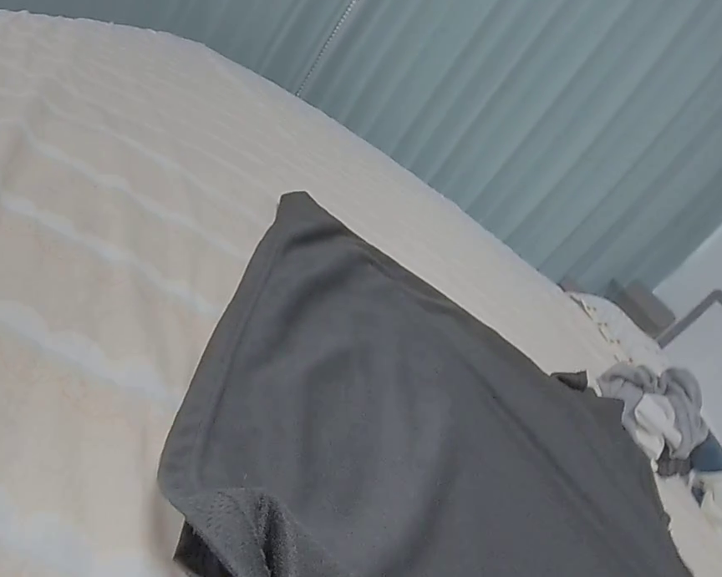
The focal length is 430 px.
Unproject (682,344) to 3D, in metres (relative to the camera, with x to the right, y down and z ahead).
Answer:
(1.305, 0.147, 1.594)

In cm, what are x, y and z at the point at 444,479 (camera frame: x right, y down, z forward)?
(4.9, 10.2, 22.4)

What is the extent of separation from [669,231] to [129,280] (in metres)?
2.238

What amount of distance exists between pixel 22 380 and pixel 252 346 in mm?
113

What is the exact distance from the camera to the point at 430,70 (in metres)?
1.609

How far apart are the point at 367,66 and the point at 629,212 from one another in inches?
47.75

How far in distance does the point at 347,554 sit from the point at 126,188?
10.90 inches

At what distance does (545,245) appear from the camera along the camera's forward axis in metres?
1.890

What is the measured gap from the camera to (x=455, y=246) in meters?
0.826

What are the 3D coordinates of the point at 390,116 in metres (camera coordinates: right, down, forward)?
(0.121, -0.651, 1.676)

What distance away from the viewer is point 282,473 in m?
0.161

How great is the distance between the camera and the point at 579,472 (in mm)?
353

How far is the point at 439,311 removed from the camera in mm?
419

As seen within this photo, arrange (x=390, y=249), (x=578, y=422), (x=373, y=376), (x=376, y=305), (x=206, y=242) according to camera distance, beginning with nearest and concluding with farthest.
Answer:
1. (x=373, y=376)
2. (x=206, y=242)
3. (x=376, y=305)
4. (x=578, y=422)
5. (x=390, y=249)

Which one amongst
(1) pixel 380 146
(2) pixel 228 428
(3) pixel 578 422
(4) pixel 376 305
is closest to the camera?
(2) pixel 228 428

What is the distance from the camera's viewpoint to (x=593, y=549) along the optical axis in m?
0.272

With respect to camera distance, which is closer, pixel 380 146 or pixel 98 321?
pixel 98 321

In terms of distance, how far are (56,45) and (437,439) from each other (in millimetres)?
676

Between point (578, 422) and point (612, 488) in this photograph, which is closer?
point (612, 488)

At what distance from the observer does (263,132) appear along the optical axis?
0.653 meters

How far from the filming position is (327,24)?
1.547m

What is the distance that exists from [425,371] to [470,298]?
0.998 feet

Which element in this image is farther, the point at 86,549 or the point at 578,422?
the point at 578,422
